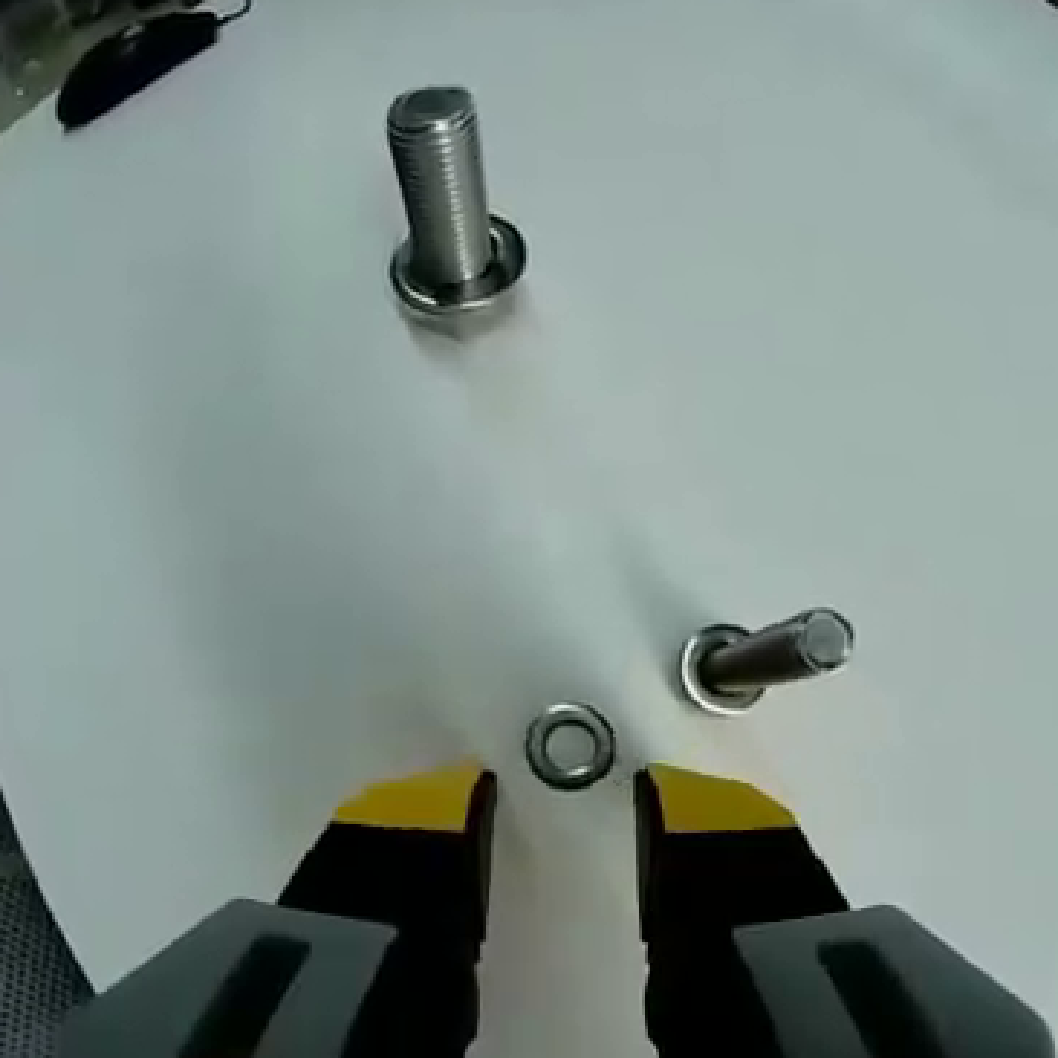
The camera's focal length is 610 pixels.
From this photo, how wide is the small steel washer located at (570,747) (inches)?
around 0.8 in

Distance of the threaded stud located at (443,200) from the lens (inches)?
around 4.9 in

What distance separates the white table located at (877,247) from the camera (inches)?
around 6.9 in

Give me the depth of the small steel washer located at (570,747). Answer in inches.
around 4.9 in

